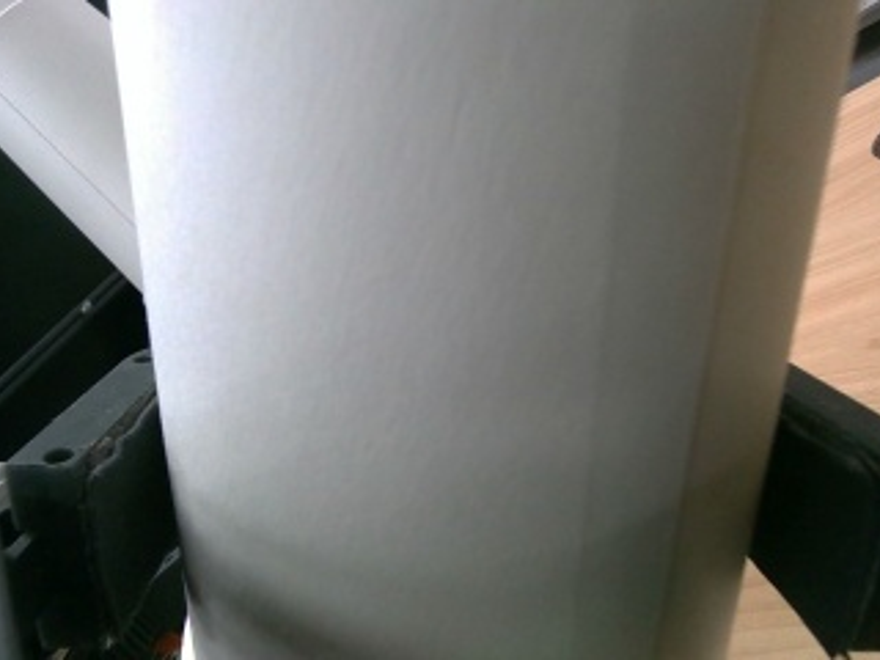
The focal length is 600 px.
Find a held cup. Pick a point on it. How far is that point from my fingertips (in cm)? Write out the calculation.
Where the fingertips would meet: pixel (442, 364), depth ≈ 11.2 cm
Held cup: pixel (460, 331), depth ≈ 5.4 cm
Forward = object depth - fingertip depth = 5.4 - 11.2 = -5.8 cm
Right of the fingertips ≈ -0.3 cm
Down from the fingertips ≈ -0.6 cm
Total distance = √(forward² + right² + down²) = √((-5.8)² + (-0.3)² + (-0.6)²) = 5.8 cm
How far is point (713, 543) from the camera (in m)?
0.066
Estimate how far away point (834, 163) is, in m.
0.356
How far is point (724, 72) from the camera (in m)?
0.047
